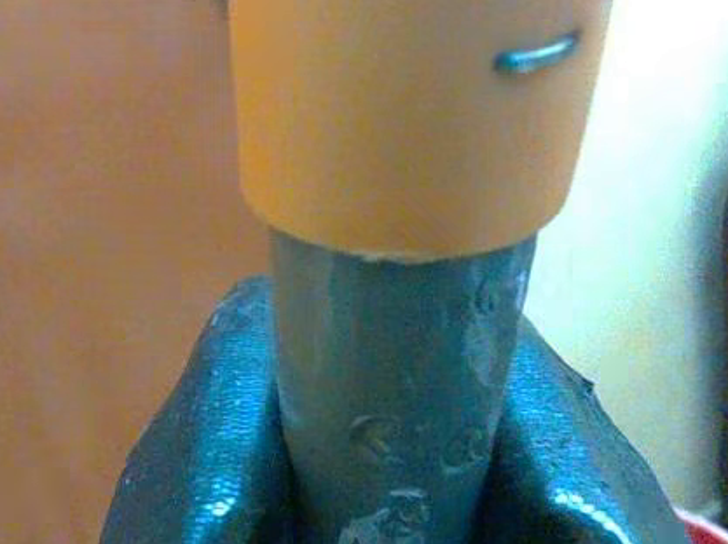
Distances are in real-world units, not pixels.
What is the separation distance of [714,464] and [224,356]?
3.688ft

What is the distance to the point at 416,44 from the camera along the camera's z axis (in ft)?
0.15

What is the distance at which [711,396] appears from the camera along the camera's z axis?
980 millimetres

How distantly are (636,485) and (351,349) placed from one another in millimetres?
29

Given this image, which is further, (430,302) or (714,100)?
(714,100)

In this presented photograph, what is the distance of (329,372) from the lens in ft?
0.19

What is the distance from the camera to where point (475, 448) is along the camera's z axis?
0.06m

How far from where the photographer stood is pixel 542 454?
0.06 meters

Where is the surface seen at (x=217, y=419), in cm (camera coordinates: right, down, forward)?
(-1.3, 1.3, 6.4)

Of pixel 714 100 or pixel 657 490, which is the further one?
pixel 714 100

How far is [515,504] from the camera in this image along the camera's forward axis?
6.3cm

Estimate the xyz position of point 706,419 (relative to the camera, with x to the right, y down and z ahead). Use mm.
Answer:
(457, 198, 991)

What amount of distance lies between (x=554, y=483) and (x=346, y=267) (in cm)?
2.6

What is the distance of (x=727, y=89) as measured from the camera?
0.83 m

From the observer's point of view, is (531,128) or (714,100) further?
(714,100)

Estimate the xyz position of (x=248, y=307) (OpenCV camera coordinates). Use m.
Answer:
(-0.013, 0.004, 0.077)

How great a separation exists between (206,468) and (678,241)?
2.871 ft

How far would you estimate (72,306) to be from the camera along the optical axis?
0.47m

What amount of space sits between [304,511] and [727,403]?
997mm

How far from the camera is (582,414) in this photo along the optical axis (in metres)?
0.07

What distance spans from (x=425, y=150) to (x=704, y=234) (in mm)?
916
